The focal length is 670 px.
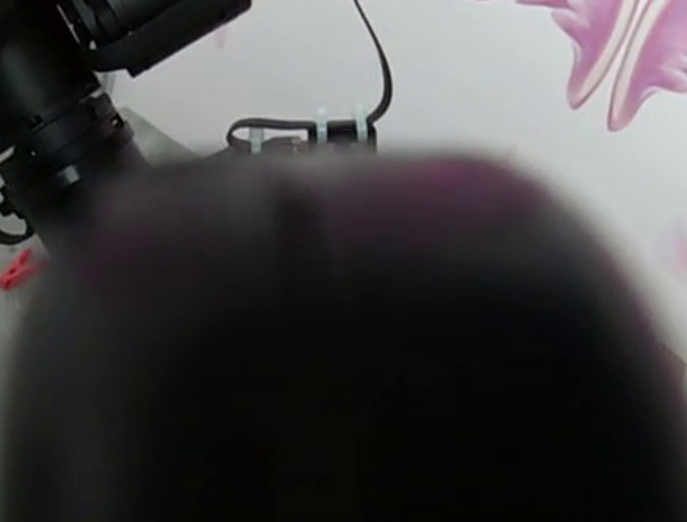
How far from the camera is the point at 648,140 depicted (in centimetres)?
52.7

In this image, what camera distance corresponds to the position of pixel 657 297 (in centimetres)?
56.1

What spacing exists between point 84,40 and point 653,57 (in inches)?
18.44

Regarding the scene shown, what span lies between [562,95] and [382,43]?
0.615 feet

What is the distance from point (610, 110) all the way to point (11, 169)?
487mm

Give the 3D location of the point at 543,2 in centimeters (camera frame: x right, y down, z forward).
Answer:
(18.2, -22.5, 53.9)

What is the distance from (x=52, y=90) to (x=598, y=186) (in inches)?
18.93

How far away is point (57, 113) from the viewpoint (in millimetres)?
225

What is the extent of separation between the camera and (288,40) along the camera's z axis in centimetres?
68.9

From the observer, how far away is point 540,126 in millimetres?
577

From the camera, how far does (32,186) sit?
23.0cm

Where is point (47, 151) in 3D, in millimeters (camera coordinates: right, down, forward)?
(-109, -39, 226)

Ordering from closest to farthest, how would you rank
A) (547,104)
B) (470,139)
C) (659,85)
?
(659,85), (547,104), (470,139)

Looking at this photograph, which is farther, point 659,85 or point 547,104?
point 547,104

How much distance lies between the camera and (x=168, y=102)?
81.0cm

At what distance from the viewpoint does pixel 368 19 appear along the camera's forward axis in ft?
2.07

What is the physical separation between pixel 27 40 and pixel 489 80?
46.1cm

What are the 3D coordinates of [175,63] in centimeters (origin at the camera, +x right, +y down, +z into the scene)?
(-20.9, -24.4, 78.3)

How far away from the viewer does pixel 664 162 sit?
0.53 metres

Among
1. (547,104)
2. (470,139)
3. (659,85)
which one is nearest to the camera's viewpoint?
(659,85)

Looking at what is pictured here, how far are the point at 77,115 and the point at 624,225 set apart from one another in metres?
0.49
